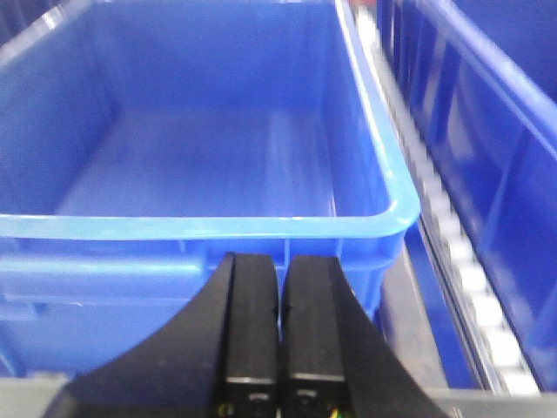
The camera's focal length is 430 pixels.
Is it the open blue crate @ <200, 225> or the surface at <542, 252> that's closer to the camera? The open blue crate @ <200, 225>.
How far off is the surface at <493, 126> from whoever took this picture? 14.6 in.
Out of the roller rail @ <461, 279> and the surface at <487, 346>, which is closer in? The surface at <487, 346>.
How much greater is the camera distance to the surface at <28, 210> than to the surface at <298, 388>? 13.1 in.
